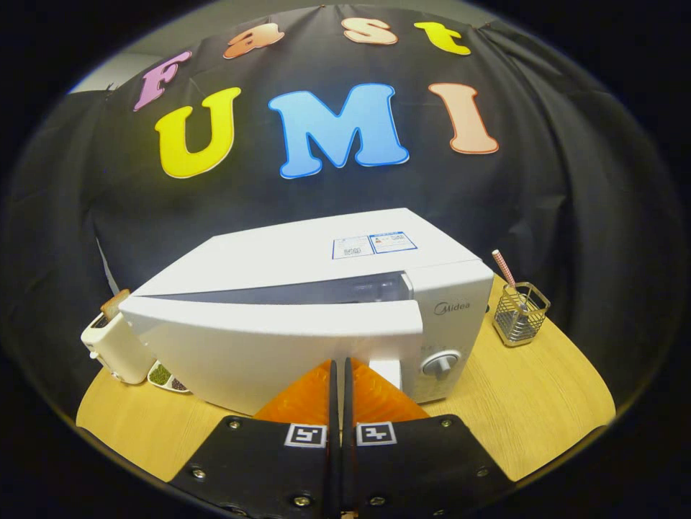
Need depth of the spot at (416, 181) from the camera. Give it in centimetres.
59.5 centimetres
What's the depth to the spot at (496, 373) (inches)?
11.5 inches
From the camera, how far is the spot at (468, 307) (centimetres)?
17.9 centimetres
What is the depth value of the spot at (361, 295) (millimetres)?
195 millimetres
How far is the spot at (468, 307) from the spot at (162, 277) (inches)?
13.8 inches
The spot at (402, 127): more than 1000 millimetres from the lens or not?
no
